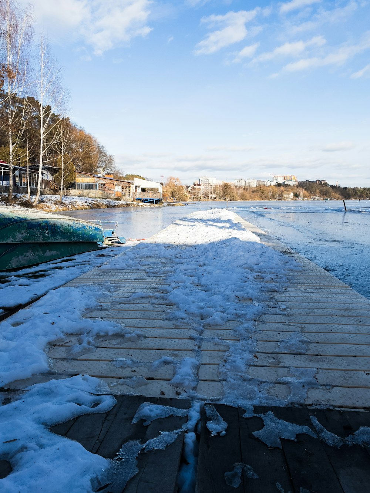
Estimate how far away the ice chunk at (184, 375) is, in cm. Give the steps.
Opposite edges: (186, 357), (186, 389)
Actual size ≈ 22.8 cm
Size in the image = 389 − 357 = 32 px
Focal length ≈ 310 px
Depth = focal length × actual size ÷ size in the image = 310 × 22.8 ÷ 32 = 220.9 cm
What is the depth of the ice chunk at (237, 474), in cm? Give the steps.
Opposite edges: (225, 480), (253, 468)
Actual size ≈ 13.0 cm
Size in the image = √((253 − 225)² + (480 − 468)²) = 30 px
Depth = focal length × actual size ÷ size in the image = 310 × 13.0 ÷ 30 = 134.3 cm
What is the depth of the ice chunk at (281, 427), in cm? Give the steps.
Opposite edges: (259, 414), (316, 437)
Actual size ≈ 31.7 cm
Size in the image = √((316 − 259)² + (437 − 414)²) = 61 px
Depth = focal length × actual size ÷ size in the image = 310 × 31.7 ÷ 61 = 161.1 cm
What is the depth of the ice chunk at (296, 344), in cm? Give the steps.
Opposite edges: (279, 340), (311, 342)
Actual size ≈ 28.0 cm
Size in the image = √((311 − 279)² + (342 − 340)²) = 32 px
Depth = focal length × actual size ÷ size in the image = 310 × 28.0 ÷ 32 = 271.2 cm
